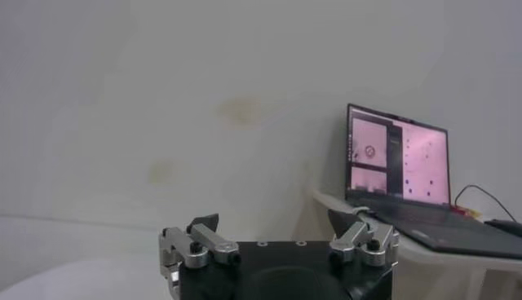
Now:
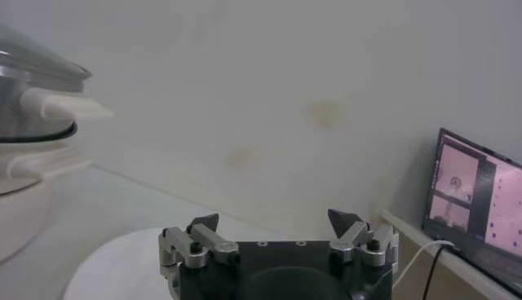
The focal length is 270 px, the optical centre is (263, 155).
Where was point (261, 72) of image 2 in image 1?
[163, 82]
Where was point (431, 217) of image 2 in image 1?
[353, 187]
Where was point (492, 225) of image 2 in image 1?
[407, 182]
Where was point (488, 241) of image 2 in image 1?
[406, 197]
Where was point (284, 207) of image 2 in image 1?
[217, 210]
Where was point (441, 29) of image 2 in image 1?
[329, 13]
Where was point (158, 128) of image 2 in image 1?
[64, 159]
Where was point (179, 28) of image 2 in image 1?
[64, 52]
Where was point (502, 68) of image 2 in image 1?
[389, 40]
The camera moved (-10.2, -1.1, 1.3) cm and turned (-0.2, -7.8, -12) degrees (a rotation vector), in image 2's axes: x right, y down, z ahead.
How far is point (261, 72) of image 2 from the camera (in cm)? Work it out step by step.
In image 1: (163, 82)
Lens distortion: small
Without the rotation = (163, 82) rotated by (0.2, 7.8, 12) degrees = (219, 69)
Parallax in x = 219 - 261 = -42 px
Pixels from centre = 219 - 263 = -44 px
Depth = (focal length * move right - pixels from centre * move ahead) / parallax = (270 * (-10.2) - (-44) * 1.3) / (-42) = (-2754 - (-57.2)) / (-42) = -2696.8 / (-42) = 64.2 cm
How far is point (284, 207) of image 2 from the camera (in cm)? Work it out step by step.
In image 1: (217, 210)
Lens distortion: small
Without the rotation = (217, 210) rotated by (0.2, 7.8, 12) degrees = (244, 201)
Parallax in x = 244 - 284 = -40 px
Pixels from centre = 244 - 263 = -19 px
Depth = (focal length * move right - pixels from centre * move ahead) / parallax = (270 * (-10.2) - (-19) * 1.3) / (-40) = (-2754 - (-24.7)) / (-40) = -2729.3 / (-40) = 68.2 cm
